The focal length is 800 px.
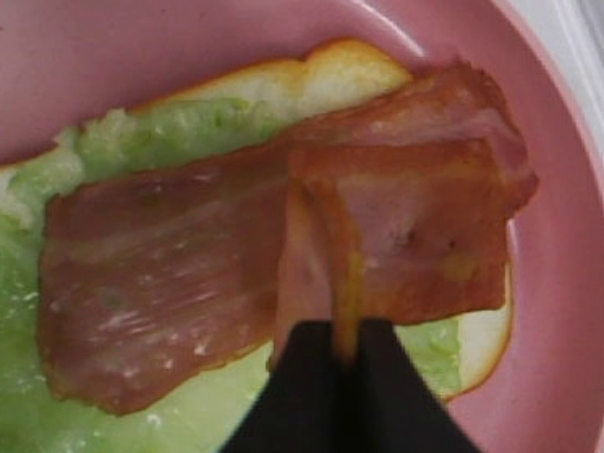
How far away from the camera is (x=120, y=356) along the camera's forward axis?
0.562 feet

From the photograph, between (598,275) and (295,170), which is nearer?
(295,170)

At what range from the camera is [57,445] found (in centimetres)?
17.3

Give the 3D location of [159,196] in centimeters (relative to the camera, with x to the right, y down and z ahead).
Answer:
(-3.1, -0.7, 17.3)

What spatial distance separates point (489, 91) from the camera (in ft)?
0.691

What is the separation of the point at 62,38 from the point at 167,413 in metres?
0.092

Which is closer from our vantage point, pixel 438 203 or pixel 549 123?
pixel 438 203

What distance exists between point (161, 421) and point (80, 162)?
0.058m

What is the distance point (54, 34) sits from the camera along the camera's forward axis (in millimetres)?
193

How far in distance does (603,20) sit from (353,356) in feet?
0.588

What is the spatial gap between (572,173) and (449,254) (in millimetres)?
48

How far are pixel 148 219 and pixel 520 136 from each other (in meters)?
0.104

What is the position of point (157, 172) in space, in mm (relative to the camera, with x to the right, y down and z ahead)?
(-31, -12, 174)

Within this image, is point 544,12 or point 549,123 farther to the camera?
point 544,12

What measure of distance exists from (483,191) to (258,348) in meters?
0.065

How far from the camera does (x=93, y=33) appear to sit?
0.196 metres

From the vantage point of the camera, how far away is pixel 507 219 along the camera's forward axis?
0.670 ft

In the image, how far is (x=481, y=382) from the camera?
20.5 centimetres

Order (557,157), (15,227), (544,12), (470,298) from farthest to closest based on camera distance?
(544,12) → (557,157) → (470,298) → (15,227)

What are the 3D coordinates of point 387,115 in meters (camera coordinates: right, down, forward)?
(0.021, -0.027, 0.190)

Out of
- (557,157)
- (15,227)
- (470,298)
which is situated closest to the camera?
(15,227)

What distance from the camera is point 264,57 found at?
208 millimetres

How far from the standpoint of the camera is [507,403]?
0.734 ft
